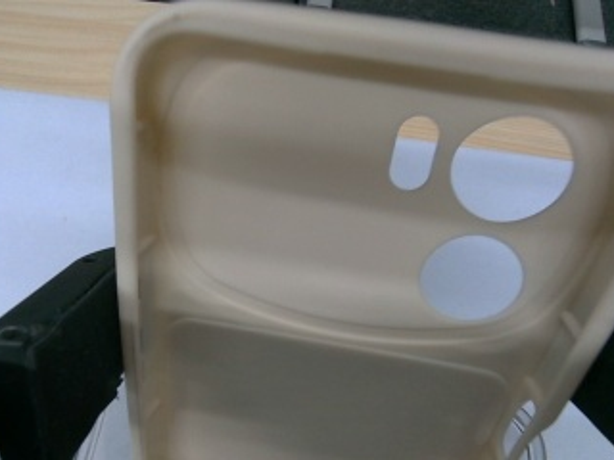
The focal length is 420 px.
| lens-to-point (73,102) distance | 8 inches |
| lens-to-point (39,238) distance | 7 inches |
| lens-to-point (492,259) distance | 8 inches |
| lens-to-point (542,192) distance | 8 inches |
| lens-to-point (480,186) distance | 8 inches |
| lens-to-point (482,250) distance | 8 inches |
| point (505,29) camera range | 43 inches |
